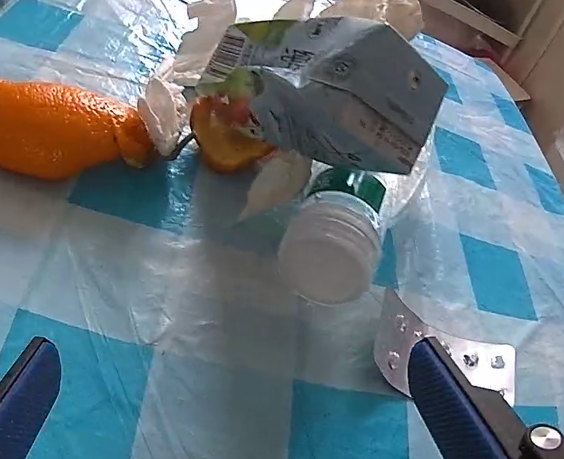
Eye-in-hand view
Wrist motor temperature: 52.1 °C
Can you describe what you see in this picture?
Various bits of rubbish and other small items lie on a surface with a blue-and-white checked covering, with your gripper's fingers at the lower edge.
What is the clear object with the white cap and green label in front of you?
It is a small plastic bottle.
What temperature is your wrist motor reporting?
52.1 °C
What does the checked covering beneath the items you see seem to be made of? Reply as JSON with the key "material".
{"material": "plastic"}
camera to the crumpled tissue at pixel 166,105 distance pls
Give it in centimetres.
18.6 cm
